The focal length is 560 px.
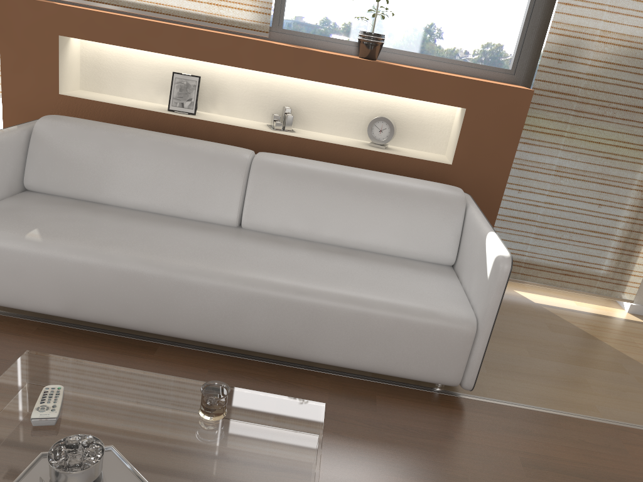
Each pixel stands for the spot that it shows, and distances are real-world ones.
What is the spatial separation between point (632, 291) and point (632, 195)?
0.62 m

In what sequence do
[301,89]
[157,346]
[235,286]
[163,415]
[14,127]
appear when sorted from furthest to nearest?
[301,89] > [14,127] > [157,346] > [235,286] > [163,415]

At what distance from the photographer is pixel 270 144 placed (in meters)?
3.15

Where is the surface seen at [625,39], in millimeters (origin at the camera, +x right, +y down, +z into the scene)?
(1599, -1058, 2926)

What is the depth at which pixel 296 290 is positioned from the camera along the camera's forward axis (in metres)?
2.16

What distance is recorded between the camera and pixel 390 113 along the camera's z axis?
330 centimetres

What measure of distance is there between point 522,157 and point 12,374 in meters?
2.72

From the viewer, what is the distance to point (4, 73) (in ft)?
10.2

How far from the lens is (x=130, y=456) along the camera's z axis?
1339mm

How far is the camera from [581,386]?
2558 mm

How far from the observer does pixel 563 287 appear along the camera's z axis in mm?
3438

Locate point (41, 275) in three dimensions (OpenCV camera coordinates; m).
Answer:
(-1.09, 0.14, 2.18)

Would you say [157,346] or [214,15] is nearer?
[157,346]

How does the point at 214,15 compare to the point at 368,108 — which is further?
the point at 368,108

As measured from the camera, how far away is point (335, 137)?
10.9ft

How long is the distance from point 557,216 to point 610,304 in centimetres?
76

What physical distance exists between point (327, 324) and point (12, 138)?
5.48ft

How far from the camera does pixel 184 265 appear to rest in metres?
2.17

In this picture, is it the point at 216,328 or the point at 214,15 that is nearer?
the point at 216,328

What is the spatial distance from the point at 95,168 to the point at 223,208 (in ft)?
2.08

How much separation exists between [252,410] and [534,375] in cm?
156

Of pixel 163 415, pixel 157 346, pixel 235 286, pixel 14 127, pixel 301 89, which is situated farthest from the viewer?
pixel 301 89

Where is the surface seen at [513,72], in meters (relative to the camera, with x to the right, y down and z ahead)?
(1.12, -0.98, 3.24)
